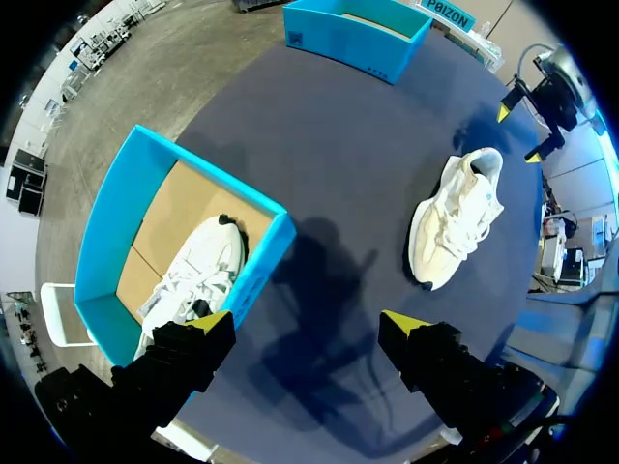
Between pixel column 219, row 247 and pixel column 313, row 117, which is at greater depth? Pixel column 313, row 117.
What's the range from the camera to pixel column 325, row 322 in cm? 31.3 cm.
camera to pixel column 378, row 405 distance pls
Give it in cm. 29.5 cm.
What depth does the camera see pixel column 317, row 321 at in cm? 31.3 cm.
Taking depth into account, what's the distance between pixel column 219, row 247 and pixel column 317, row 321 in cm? 19.1 cm.
